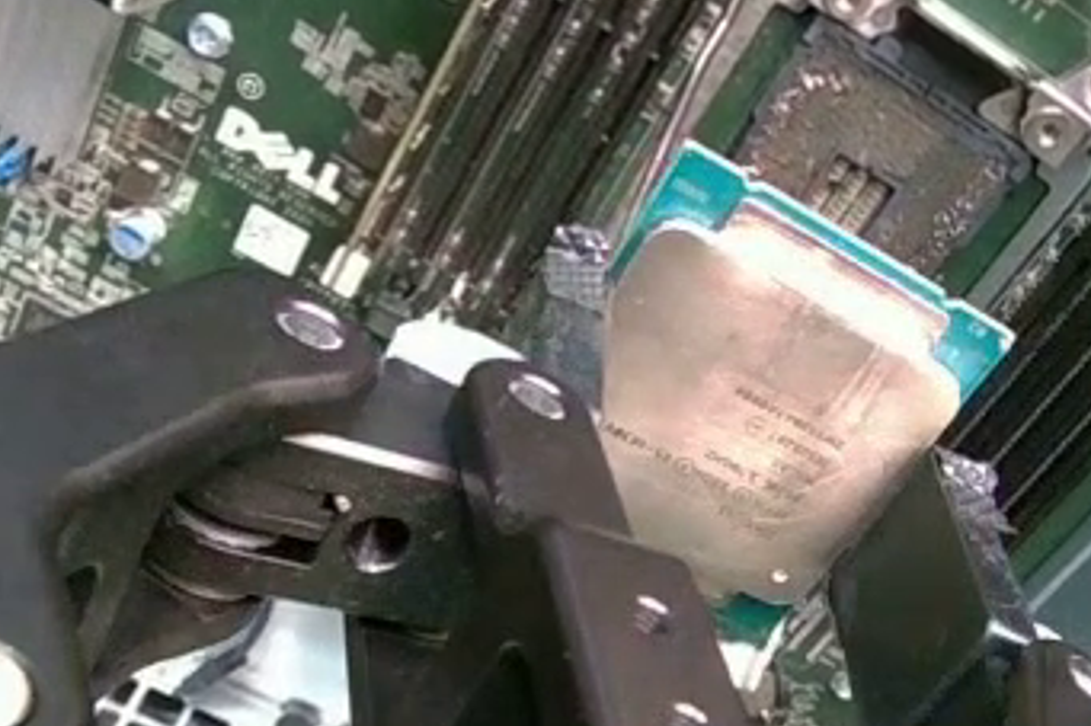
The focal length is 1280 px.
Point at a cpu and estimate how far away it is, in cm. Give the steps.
Position in the image: (775, 404)
Edge pixels: (610, 269), (884, 495)
Apparent span = √((884 - 610)² + (495 - 269)²) = 355 px
Physical span ≈ 4.3 cm
Depth = focal length · physical span / apparent span = 1280 · 4.3 / 355 = 15.5 cm
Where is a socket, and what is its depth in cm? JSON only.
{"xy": [894, 113], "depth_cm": 24.1}
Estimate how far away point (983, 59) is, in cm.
23.5
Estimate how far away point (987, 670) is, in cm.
12.4
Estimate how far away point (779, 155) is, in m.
0.247
